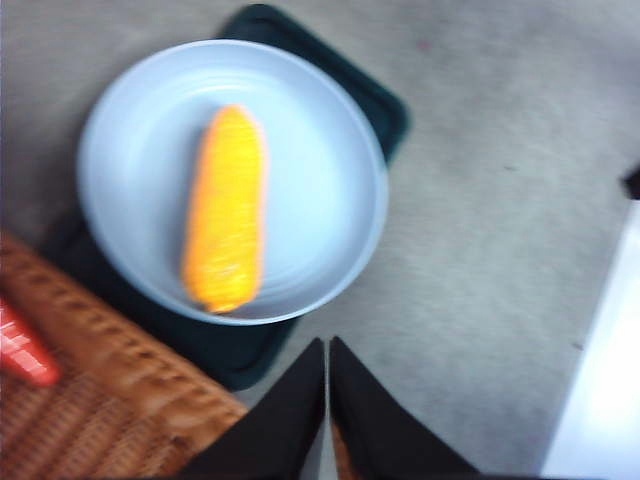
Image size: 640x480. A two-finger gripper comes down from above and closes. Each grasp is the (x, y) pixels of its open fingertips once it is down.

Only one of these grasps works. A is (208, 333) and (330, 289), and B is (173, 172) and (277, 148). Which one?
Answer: B

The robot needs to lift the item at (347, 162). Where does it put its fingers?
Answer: [[183, 161], [276, 191]]

